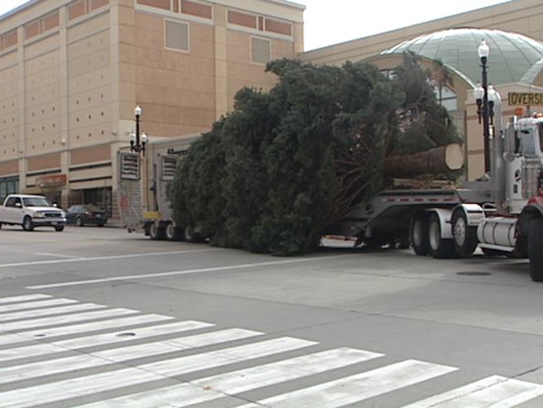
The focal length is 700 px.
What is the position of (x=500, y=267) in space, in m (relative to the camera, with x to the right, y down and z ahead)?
(5.31, 1.47, 16.07)

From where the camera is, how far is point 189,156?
86.2 feet

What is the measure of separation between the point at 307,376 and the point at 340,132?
14.1m

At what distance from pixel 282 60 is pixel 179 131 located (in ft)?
131

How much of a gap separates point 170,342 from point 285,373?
2.15m

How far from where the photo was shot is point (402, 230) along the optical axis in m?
22.0

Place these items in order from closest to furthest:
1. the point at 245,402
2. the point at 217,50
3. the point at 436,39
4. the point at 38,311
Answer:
the point at 245,402 → the point at 38,311 → the point at 436,39 → the point at 217,50

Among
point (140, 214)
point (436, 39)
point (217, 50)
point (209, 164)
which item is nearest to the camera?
point (209, 164)

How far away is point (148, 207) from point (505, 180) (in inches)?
702

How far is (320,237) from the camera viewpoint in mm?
22171

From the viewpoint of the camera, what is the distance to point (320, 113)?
67.0ft

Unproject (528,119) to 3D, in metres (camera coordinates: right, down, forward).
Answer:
(5.36, -1.76, 14.45)

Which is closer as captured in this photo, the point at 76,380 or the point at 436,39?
the point at 76,380

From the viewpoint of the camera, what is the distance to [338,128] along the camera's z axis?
20.0 meters

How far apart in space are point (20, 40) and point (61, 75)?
9.36 meters

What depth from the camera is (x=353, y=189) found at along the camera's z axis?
71.0 feet

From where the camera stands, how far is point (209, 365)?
7.10 metres

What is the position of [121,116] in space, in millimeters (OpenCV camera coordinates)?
(-12041, -7061, 57279)

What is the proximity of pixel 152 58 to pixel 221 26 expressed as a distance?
27.6ft

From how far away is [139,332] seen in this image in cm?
906

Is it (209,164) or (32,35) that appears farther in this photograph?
(32,35)

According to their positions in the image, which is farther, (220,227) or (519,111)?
(220,227)

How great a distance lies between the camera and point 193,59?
62.7 m
